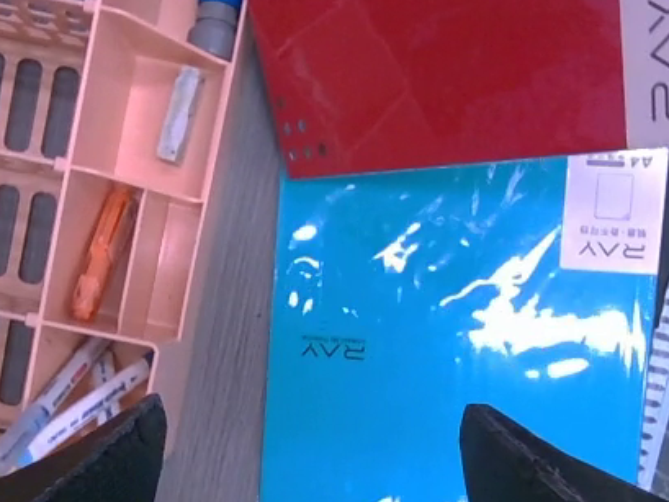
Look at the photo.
A person stands opposite the camera, facing it. Is 'reach left from the red notebook at (417, 48)' the right advice for getting the marker at (10, 447)?
a: no b: yes
a
If the frame were rotated by two half-turns, where would the marker at (10, 447) sit relative to the red notebook at (417, 48), left or right?
a: left b: right
a
Sliding a ruler held flat across the picture from its bottom edge upward, which of the marker at (10, 447) or the red notebook at (417, 48) does the ruler reach first?
a: the marker b: the red notebook
a
